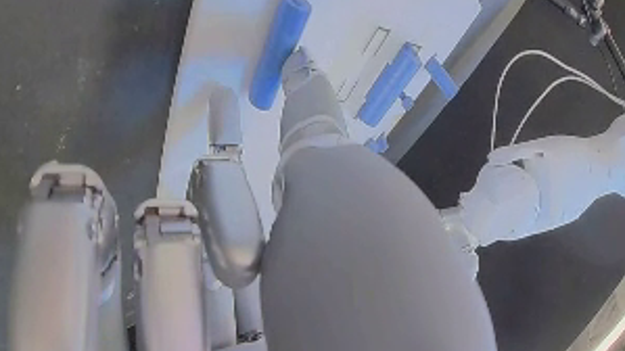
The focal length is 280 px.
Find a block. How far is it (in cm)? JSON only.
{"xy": [389, 82], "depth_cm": 20.5}
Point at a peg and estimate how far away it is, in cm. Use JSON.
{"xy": [283, 49], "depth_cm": 12.7}
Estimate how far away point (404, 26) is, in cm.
21.1
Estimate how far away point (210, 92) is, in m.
0.14
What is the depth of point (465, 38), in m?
0.37
